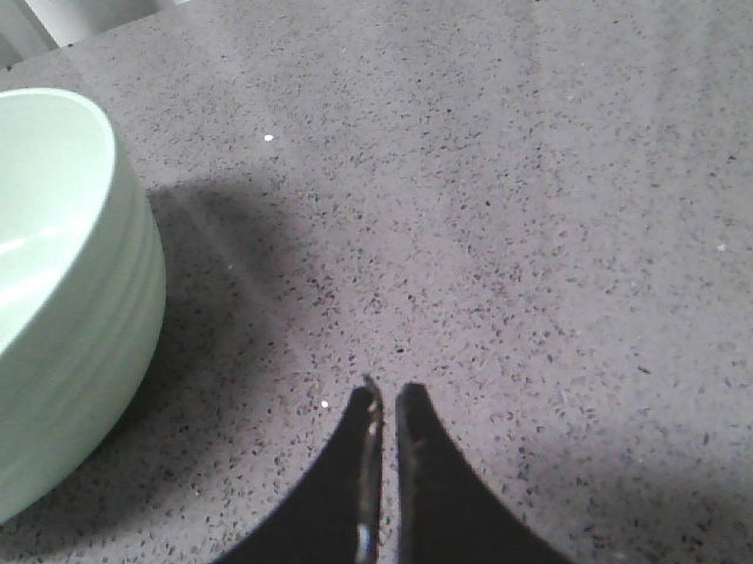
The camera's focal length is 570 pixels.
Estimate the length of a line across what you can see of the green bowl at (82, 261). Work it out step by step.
Real span ~ 13.8 cm
Opposite edges: (82, 98), (82, 461)
Apparent span = 461 - 98 = 363 px
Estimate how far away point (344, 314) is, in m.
0.25
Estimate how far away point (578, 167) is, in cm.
27.1
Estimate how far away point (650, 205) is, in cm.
24.6
